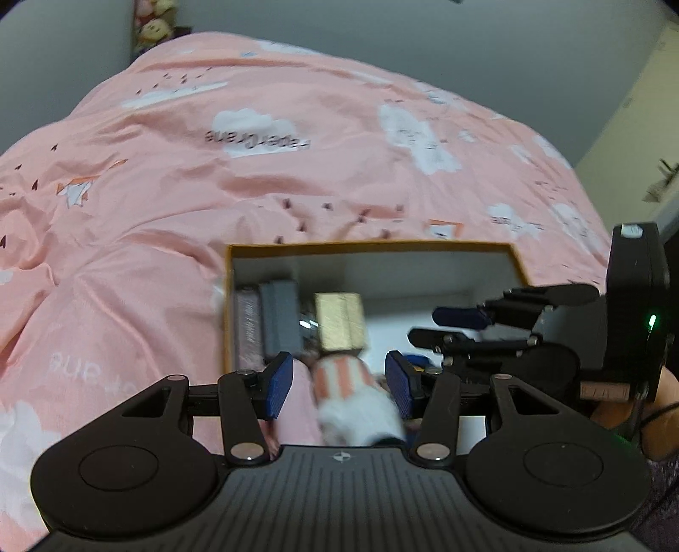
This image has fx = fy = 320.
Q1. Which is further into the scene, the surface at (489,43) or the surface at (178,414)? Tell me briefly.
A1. The surface at (489,43) lies farther out.

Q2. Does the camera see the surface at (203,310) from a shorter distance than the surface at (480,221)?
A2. Yes.

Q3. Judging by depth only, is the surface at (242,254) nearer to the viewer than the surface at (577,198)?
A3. Yes.

